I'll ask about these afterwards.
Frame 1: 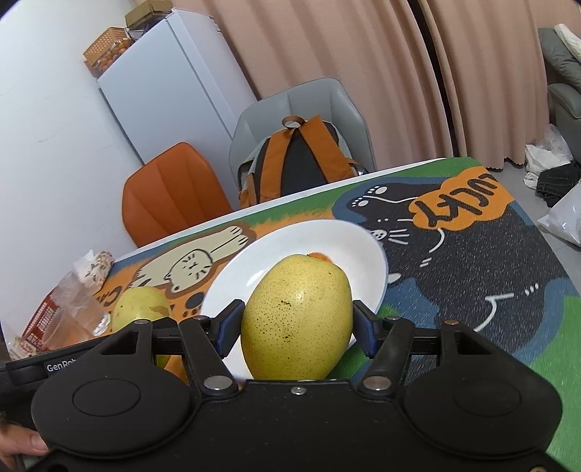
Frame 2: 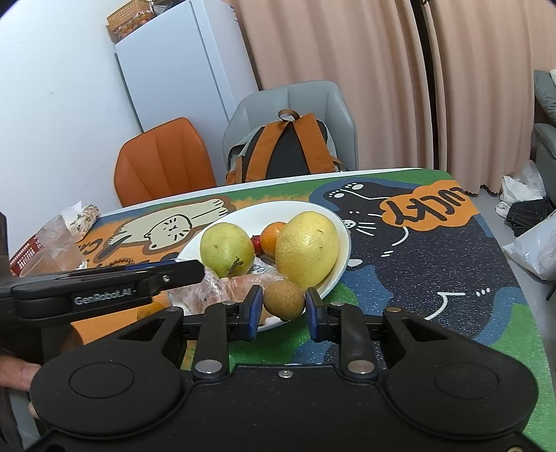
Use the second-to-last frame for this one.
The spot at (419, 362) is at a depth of 17cm.
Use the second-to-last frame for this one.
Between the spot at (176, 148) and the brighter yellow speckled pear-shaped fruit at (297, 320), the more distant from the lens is the spot at (176, 148).
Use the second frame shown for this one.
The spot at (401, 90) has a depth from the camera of 119cm.
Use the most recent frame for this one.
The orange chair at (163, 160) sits 107cm from the camera.
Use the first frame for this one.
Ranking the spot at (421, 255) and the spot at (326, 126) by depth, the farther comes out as the spot at (326, 126).
